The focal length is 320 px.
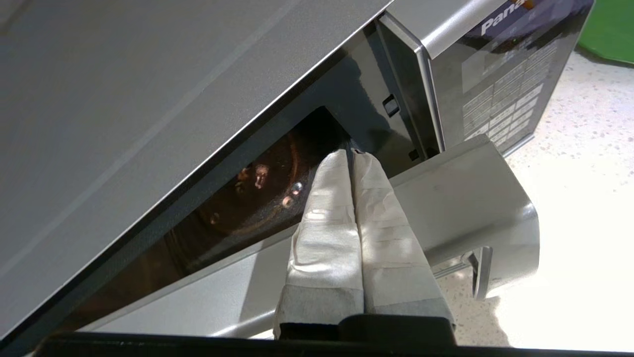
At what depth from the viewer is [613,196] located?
30.4 centimetres

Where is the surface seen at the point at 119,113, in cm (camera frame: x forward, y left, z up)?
(18.3, 11.6, 3.8)

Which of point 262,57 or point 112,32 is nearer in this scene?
point 262,57

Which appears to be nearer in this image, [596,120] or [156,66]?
[156,66]

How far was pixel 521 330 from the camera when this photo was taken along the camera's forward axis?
310 mm

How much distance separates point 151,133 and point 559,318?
378 millimetres

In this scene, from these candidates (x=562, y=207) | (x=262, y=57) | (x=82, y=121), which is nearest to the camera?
(x=262, y=57)

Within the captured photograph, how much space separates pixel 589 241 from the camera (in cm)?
30.4

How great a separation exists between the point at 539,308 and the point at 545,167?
0.466 feet

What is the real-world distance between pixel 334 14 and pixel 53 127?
0.208m

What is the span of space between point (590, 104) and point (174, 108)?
39.5cm

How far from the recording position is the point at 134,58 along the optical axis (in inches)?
7.54

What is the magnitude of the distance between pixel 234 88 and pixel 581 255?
351mm

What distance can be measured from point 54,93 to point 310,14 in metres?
0.208

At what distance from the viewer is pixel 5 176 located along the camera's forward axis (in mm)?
226

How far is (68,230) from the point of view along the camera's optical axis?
0.576 feet

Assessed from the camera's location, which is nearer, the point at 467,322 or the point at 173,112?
the point at 173,112

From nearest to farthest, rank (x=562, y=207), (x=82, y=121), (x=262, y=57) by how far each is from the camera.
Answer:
(x=262, y=57) < (x=82, y=121) < (x=562, y=207)

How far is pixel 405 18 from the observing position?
11.5 centimetres

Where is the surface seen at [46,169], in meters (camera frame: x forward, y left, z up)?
(0.203, 0.176, 0.007)

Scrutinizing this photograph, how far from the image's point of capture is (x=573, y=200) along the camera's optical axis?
0.316 meters

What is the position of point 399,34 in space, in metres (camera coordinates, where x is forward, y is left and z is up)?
(0.116, -0.030, 0.053)

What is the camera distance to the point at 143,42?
0.191m
